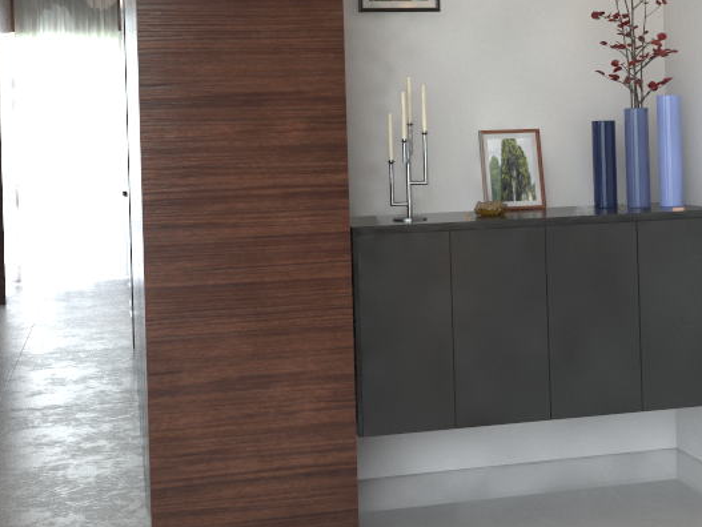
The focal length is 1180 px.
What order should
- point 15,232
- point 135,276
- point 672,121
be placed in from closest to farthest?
point 672,121
point 135,276
point 15,232

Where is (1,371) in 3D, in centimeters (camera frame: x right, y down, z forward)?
(-179, 55, 621)

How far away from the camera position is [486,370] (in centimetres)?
338

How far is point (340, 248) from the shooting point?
3223 mm

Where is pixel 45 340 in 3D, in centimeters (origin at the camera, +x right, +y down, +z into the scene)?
(-180, 44, 713)

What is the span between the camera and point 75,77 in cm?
985

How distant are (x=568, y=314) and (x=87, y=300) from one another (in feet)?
19.6

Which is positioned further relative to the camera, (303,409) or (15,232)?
(15,232)

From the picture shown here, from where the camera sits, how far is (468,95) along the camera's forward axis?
12.1 feet

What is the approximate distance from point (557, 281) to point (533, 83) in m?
0.72

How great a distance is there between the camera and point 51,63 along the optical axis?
9.83 metres

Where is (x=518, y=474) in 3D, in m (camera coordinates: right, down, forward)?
(0.54, 0.67, 3.85)

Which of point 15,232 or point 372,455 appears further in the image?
point 15,232

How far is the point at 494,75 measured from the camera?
12.2 ft

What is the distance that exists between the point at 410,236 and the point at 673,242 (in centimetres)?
80

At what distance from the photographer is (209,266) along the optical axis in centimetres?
316

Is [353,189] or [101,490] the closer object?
[353,189]

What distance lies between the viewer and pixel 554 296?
11.2 feet

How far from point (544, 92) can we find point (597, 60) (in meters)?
0.21

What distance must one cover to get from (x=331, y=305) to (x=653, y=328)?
974 millimetres

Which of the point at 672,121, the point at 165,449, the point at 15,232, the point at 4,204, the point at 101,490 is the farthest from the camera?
the point at 15,232

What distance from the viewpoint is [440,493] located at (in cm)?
380

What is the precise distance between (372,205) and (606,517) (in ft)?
3.85
